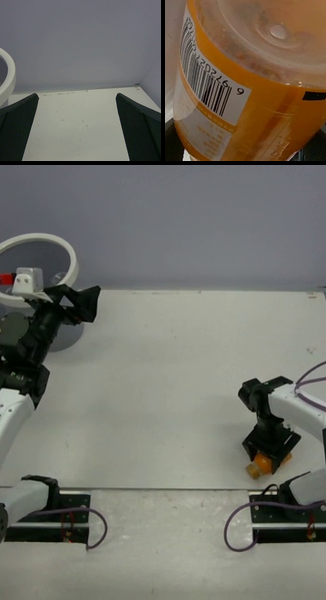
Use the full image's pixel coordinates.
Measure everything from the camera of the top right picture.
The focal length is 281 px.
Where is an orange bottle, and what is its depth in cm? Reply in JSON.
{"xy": [263, 70], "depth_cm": 7.4}
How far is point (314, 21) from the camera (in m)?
0.096
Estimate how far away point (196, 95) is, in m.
0.089
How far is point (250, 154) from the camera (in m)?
0.101
